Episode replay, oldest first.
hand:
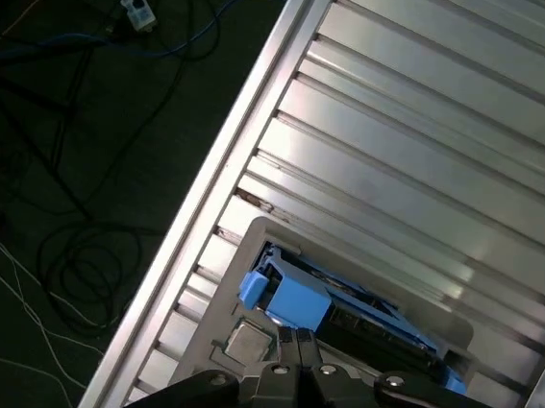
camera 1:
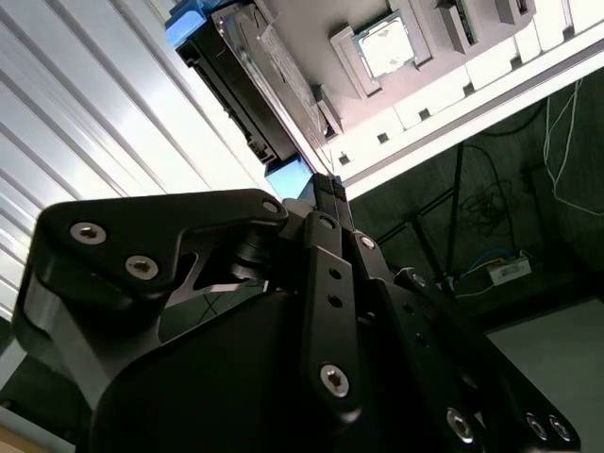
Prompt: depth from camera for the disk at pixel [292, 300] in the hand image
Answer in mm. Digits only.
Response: 185

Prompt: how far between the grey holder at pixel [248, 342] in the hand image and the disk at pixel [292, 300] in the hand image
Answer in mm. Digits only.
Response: 160

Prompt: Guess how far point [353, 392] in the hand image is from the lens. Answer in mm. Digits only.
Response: 97

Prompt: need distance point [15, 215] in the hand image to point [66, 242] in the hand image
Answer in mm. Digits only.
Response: 191

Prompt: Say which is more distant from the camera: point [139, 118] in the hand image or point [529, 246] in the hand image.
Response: point [139, 118] in the hand image

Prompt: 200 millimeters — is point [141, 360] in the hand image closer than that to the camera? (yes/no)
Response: no

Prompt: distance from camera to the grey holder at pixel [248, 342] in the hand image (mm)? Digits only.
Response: 325

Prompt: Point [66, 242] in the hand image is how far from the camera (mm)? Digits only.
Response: 1203

